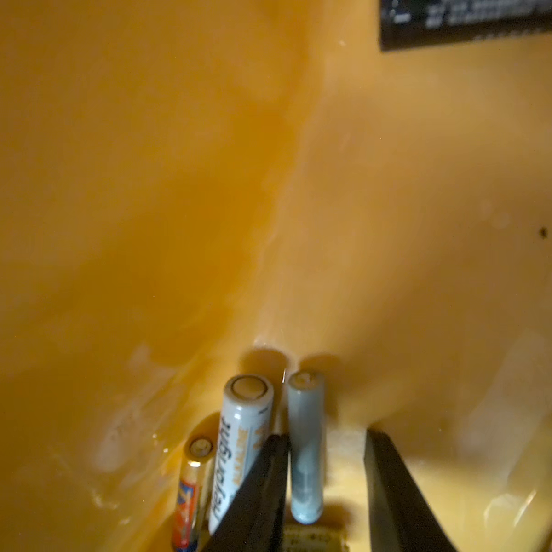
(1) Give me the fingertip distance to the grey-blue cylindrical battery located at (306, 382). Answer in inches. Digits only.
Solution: 0.9
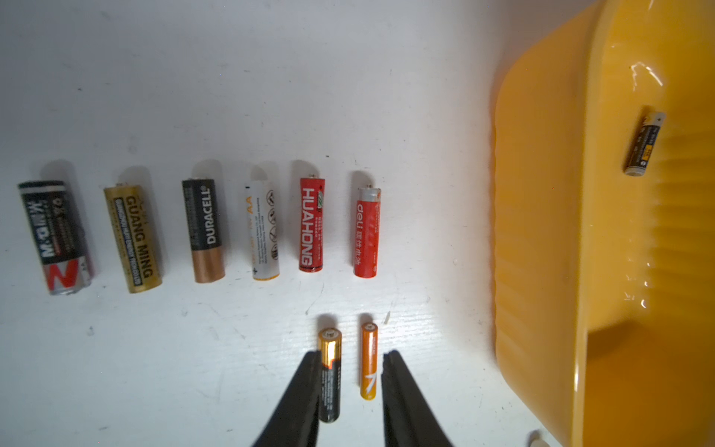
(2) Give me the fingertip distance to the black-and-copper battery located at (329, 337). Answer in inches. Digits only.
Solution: 2.0
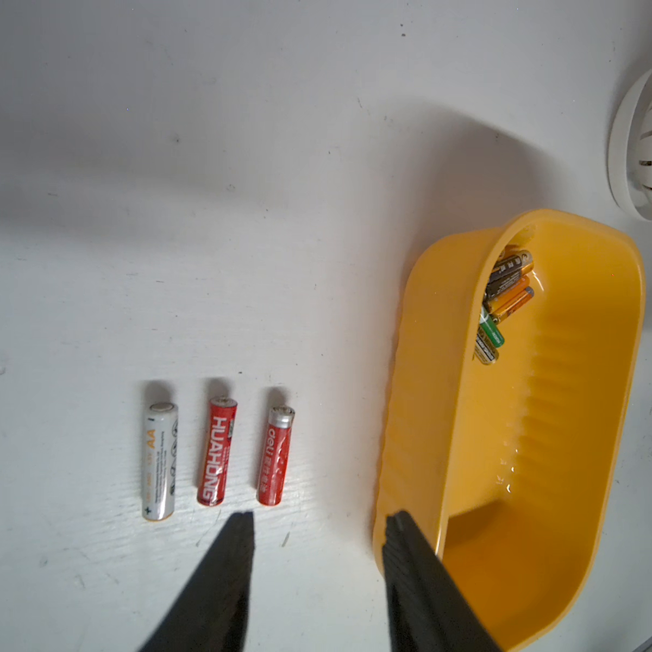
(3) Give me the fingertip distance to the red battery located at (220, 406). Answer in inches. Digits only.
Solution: 3.6
